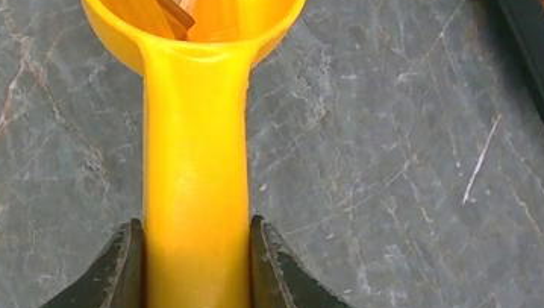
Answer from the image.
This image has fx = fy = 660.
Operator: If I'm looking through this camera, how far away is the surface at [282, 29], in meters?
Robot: 0.154 m
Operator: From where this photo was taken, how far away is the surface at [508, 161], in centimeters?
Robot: 48.9 cm
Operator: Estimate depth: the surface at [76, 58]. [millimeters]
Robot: 340 mm
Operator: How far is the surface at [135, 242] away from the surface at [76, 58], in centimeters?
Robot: 23.5 cm
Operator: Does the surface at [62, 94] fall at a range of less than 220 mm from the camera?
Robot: No
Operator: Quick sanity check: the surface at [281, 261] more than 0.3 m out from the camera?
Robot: No
